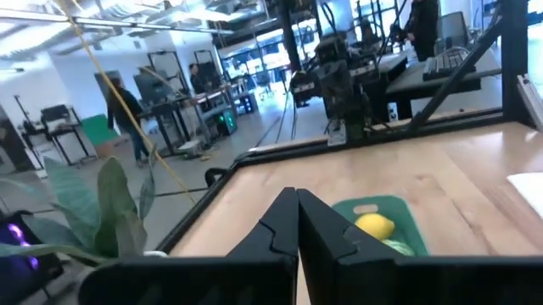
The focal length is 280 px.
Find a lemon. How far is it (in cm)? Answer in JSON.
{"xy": [376, 224], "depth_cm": 36.2}
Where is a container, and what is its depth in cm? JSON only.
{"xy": [389, 206], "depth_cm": 38.3}
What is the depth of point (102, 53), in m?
4.731
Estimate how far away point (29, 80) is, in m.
4.517
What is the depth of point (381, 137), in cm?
74.2
